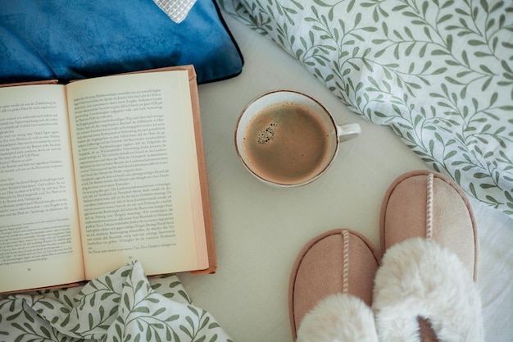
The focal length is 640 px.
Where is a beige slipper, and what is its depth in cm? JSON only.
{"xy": [429, 215], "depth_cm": 64.3}
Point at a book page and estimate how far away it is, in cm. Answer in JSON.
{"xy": [135, 171], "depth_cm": 63.1}
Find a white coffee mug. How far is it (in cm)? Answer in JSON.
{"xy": [288, 139], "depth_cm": 65.2}
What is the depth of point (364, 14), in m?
0.572
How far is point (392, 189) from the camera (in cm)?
66.5
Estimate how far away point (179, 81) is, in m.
0.636
